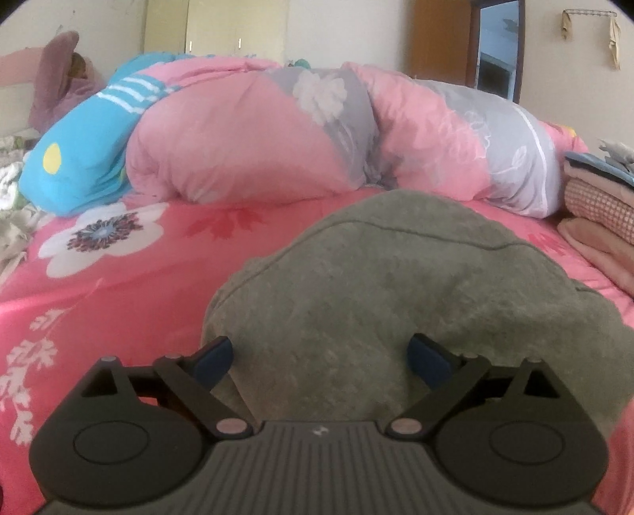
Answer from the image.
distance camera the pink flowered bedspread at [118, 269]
Maybe 307 mm.

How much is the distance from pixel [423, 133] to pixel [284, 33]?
Straight line: 1822 mm.

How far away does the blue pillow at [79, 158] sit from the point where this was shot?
It's roughly 355 mm from the lens.

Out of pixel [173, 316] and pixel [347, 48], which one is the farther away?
My answer is pixel [347, 48].

